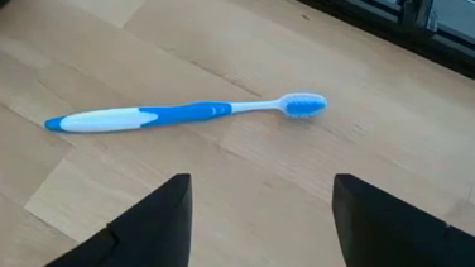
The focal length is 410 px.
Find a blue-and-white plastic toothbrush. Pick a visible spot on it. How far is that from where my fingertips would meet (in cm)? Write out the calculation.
Where the fingertips would meet: at (269, 191), depth: about 10.9 cm
Blue-and-white plastic toothbrush: at (187, 114), depth: about 26.6 cm
Forward = object depth - fingertip depth = 26.6 - 10.9 = 15.7 cm
Right of the fingertips: about -3.8 cm
Down from the fingertips: about -2.3 cm
Straight-line distance = sqrt(forward^2 + right^2 + down^2) = sqrt(15.7^2 + (-3.8)^2 + (-2.3)^2) = 16.3 cm
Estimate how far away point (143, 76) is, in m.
0.286
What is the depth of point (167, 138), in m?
0.265
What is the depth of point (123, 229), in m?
0.072
